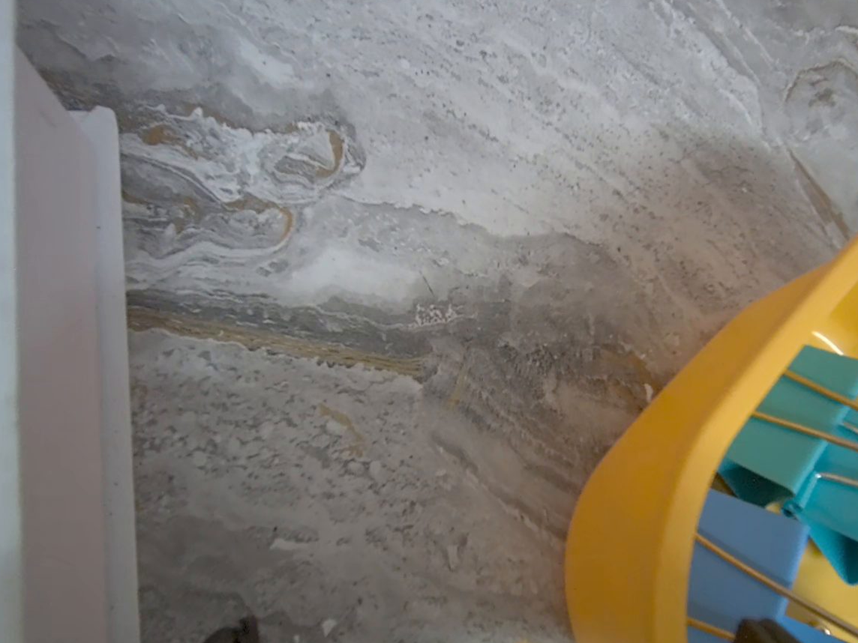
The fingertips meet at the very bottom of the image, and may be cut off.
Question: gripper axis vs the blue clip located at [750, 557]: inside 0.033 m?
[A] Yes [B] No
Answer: [B]

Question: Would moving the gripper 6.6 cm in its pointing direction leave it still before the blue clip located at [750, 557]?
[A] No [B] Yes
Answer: [A]

